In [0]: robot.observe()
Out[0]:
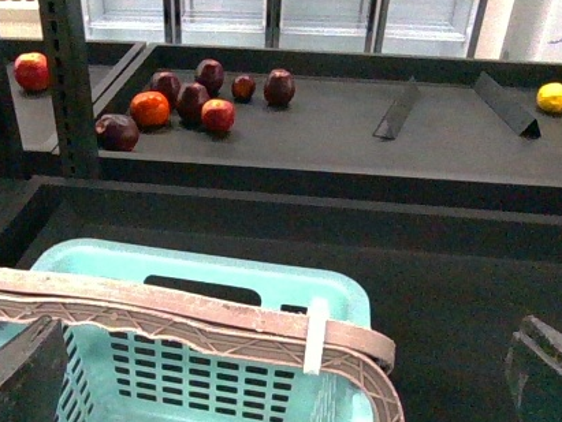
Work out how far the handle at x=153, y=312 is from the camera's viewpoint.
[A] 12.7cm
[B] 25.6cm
B
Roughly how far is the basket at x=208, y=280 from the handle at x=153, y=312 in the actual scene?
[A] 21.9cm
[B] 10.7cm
A
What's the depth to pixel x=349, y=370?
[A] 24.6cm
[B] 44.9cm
A
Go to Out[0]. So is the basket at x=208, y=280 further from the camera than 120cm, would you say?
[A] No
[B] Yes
A
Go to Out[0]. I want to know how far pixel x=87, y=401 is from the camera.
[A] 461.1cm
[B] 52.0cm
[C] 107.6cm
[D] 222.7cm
B
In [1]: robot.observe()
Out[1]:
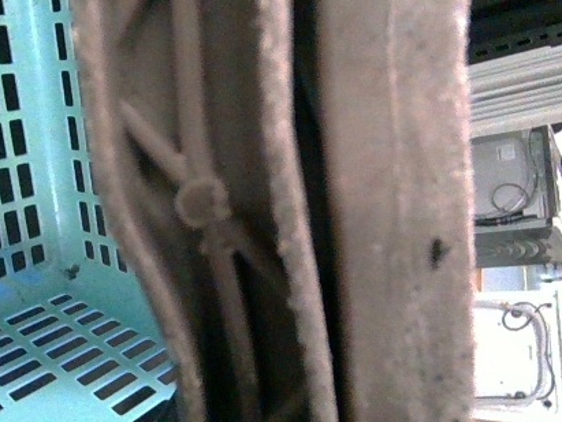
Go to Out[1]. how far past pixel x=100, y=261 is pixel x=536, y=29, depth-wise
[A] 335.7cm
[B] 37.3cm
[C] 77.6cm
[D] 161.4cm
B
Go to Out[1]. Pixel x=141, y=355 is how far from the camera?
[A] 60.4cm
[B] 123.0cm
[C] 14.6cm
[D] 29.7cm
D
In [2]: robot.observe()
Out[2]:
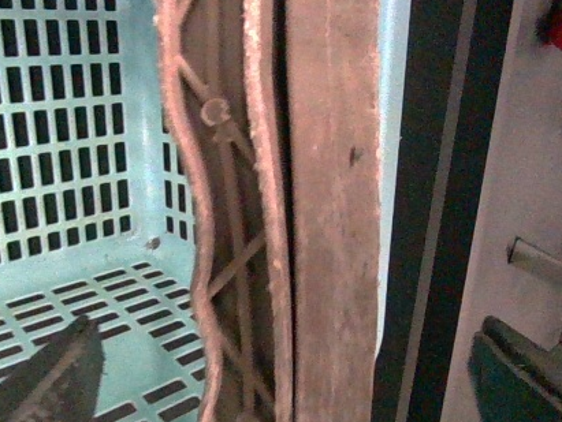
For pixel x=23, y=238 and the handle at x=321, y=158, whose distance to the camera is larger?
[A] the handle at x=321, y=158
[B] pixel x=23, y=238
B
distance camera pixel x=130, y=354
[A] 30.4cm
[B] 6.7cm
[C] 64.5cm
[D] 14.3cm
A
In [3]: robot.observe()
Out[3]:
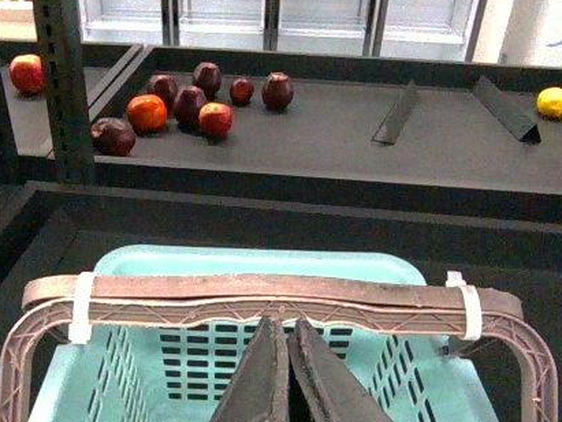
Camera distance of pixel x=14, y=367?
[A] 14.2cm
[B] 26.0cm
B
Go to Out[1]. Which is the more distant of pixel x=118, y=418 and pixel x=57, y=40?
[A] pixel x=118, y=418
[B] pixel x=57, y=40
B
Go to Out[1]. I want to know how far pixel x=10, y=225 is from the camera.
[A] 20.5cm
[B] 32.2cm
B
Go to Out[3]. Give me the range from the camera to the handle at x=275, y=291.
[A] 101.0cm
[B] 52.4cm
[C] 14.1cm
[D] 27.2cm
D
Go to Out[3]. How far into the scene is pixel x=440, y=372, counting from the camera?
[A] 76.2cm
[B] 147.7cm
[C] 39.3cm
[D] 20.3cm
C
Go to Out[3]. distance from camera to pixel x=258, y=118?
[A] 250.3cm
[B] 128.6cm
B
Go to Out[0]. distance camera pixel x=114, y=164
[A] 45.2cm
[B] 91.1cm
B
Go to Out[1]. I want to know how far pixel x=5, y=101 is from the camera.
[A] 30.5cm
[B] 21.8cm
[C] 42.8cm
A
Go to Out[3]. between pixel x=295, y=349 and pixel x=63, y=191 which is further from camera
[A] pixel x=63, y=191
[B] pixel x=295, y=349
A
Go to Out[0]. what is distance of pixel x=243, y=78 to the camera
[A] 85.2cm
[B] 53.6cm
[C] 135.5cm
C
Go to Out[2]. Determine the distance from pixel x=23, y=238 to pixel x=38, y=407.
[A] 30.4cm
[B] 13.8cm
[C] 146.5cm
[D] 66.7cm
A
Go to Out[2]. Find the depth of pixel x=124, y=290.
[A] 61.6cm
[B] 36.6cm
B
